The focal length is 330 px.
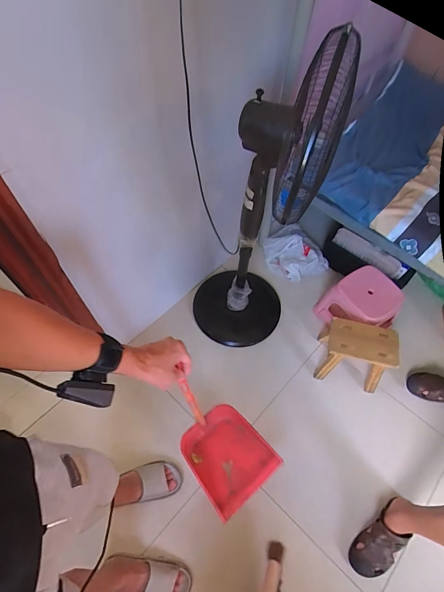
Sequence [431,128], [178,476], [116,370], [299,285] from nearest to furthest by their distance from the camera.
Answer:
[116,370] < [178,476] < [431,128] < [299,285]

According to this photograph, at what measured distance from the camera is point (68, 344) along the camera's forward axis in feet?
1.349

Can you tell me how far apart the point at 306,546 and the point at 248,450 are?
0.407m

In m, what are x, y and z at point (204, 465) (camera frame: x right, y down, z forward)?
(-0.059, 0.561, 1.103)

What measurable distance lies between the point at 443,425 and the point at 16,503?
1.514 metres

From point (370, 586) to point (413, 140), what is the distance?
1.603 meters

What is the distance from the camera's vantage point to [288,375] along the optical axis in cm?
141.9

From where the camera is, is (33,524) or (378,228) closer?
(33,524)

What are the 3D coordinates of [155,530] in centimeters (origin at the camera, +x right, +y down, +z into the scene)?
(-21.7, 76.3, 108.4)

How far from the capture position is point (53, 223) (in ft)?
3.619

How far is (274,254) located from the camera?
1.657 meters

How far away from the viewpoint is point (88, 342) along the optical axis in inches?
17.26

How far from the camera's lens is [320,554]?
1.128m

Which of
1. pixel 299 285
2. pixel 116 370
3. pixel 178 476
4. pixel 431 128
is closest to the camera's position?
pixel 116 370

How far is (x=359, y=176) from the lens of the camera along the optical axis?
1.249m

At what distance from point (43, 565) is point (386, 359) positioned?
1.131 meters

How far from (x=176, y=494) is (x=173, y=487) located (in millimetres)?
24

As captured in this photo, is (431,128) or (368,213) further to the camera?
(431,128)

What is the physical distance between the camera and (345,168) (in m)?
1.271

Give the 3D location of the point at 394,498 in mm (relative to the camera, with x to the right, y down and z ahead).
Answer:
(587, 690, 1138)

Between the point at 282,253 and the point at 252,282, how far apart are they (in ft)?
0.653

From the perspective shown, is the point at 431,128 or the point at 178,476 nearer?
the point at 178,476

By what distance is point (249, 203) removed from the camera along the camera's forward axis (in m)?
1.014
